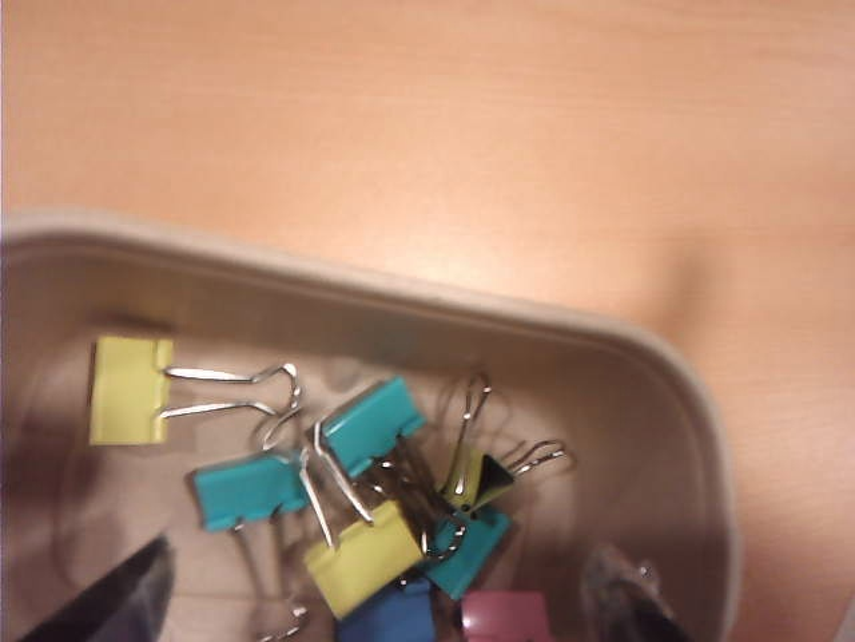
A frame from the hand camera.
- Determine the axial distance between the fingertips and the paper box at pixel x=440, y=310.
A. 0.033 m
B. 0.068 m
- B
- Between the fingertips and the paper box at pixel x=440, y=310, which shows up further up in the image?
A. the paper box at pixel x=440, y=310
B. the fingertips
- A
